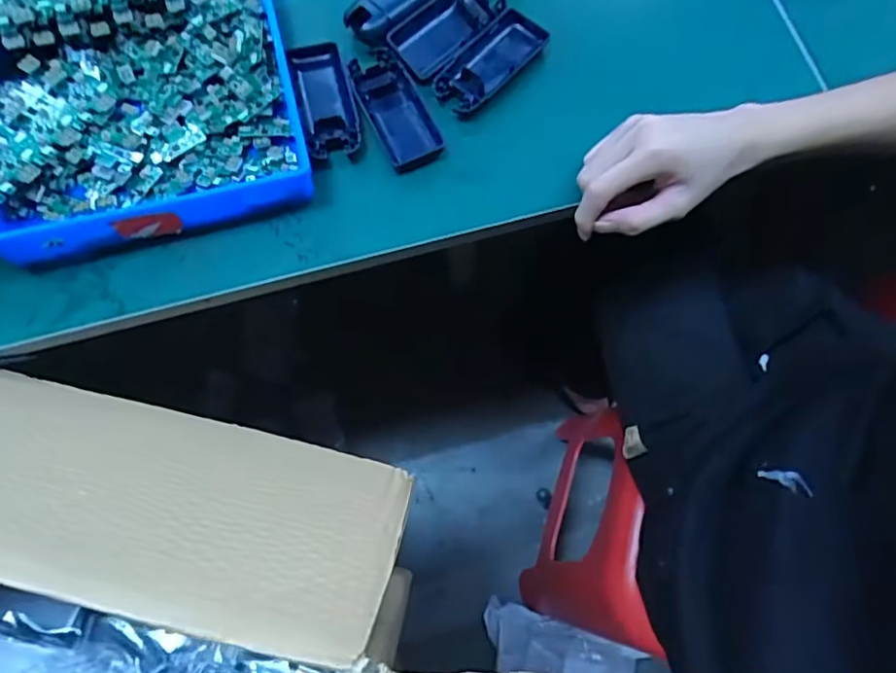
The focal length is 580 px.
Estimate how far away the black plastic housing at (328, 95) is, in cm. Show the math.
Edge pixels: (323, 42), (351, 157)
True span ≈ 9.2 cm
Span in pixels = sqrt((351 - 323)^2 + (157 - 42)^2) = 118 px
Distance from the camera = focal length * true span / span in pixels = 580 * 9.2 / 118 = 45.2 cm
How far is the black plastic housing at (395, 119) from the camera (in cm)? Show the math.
Edge pixels: (356, 58), (415, 170)
True span ≈ 9.7 cm
Span in pixels = sqrt((415 - 356)^2 + (170 - 58)^2) = 127 px
Distance from the camera = focal length * true span / span in pixels = 580 * 9.7 / 127 = 44.3 cm
